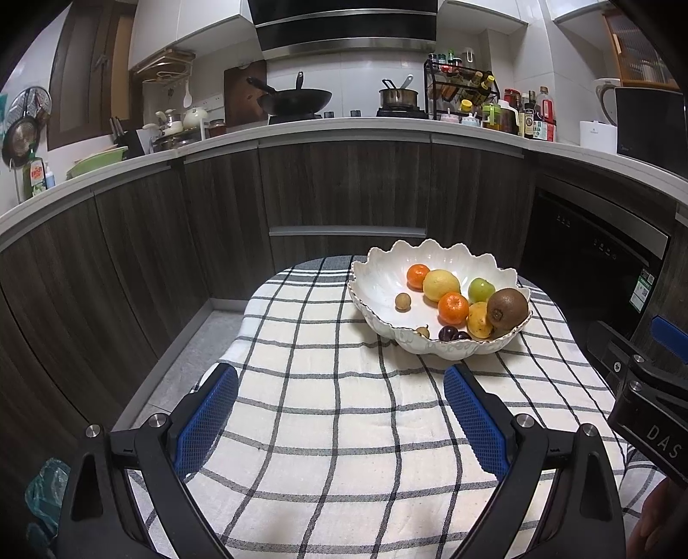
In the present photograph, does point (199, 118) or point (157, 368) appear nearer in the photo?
point (157, 368)

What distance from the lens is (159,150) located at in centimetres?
113.0

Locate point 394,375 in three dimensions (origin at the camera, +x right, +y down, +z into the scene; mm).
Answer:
(66, 103, 312)

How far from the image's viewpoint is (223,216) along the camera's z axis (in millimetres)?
962

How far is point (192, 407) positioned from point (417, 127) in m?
0.887

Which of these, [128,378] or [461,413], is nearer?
[461,413]

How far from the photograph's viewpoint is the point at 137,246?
0.716m

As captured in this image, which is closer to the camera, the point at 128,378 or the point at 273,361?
the point at 273,361

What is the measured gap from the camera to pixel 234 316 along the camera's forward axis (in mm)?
1226

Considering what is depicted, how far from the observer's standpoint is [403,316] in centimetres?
40.0

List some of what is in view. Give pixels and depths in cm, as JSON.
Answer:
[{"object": "kiwi", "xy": [508, 308], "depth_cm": 28.5}, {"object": "white scalloped bowl", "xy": [387, 279], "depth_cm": 46.3}, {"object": "yellow fruit", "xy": [478, 321], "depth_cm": 33.1}, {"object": "checked cloth", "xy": [336, 413], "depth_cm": 26.9}, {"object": "green apple", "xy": [482, 289], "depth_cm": 38.2}, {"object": "lemon", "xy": [441, 285], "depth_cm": 39.2}]

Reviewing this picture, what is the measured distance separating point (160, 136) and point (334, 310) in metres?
1.571

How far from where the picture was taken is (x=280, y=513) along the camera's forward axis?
167 millimetres

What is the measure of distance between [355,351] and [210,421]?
0.283m

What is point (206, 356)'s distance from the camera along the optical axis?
1.000m

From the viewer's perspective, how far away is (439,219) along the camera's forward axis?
2.869 ft

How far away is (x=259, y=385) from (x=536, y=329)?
439mm

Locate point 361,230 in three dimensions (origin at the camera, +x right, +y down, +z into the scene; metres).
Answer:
(0.075, -0.225, 0.935)
